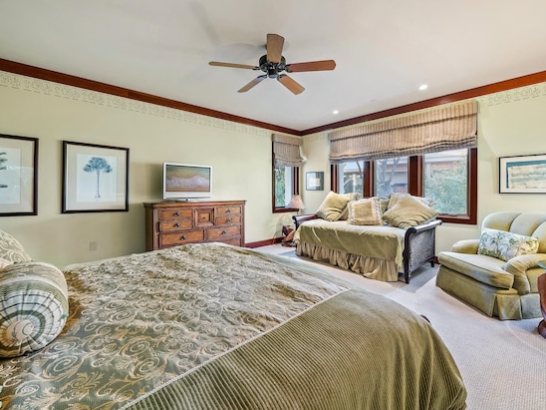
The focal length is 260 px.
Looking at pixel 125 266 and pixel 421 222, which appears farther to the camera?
pixel 421 222

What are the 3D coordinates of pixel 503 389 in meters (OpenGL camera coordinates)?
(1.37, -1.10, -1.51)

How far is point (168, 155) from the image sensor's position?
13.7 feet

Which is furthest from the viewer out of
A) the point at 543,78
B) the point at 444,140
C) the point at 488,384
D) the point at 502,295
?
the point at 444,140

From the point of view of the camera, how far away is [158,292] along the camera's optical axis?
4.00ft

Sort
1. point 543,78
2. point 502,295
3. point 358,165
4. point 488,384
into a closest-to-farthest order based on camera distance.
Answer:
point 488,384 < point 502,295 < point 543,78 < point 358,165

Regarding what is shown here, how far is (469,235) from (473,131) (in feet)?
5.03

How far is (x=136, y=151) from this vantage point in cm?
386

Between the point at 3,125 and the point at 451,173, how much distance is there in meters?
6.05

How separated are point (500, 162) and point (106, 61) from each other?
16.9 ft

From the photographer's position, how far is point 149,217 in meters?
3.66

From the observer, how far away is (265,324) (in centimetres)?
91

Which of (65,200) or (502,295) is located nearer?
(502,295)

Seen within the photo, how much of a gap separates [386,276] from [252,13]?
10.9 ft

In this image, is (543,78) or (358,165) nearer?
(543,78)

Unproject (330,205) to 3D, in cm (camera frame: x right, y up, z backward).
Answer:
(108, 0, -480)

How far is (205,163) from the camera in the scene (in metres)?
4.62

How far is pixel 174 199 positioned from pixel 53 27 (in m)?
2.38

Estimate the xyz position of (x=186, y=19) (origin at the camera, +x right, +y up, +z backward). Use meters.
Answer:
(-0.74, 1.59, -2.19)

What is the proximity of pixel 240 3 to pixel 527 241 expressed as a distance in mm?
3402

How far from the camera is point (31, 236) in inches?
122

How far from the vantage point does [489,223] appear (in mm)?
3093

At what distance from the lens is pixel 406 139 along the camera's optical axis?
4.34m
